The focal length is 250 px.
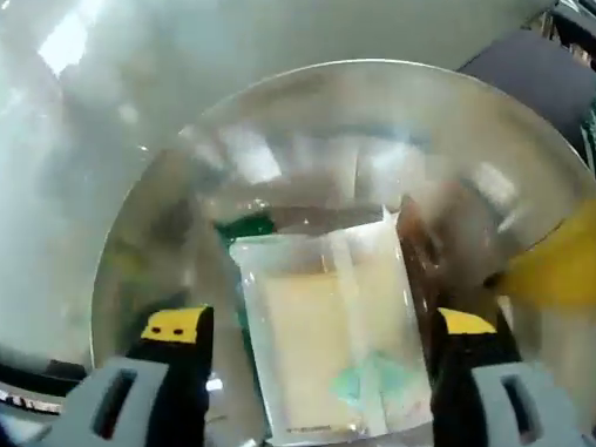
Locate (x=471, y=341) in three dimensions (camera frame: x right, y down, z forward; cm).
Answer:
(6.3, 4.6, 6.8)

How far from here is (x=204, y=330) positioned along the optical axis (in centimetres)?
9.5

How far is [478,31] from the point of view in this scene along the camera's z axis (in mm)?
210

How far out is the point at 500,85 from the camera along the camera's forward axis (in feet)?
0.701

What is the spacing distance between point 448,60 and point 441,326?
0.328 m

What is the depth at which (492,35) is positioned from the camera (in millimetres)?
231

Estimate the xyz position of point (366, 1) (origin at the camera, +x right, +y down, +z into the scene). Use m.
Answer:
(0.055, -0.191, 0.143)

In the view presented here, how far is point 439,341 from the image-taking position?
0.084 m

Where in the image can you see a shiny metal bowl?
[286, 124]

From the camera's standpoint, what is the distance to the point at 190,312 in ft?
0.322

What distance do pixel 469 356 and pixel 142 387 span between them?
104 millimetres

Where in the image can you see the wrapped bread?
(333,336)

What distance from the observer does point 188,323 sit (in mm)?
90

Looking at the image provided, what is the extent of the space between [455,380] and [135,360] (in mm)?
107

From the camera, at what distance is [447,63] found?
0.235 m
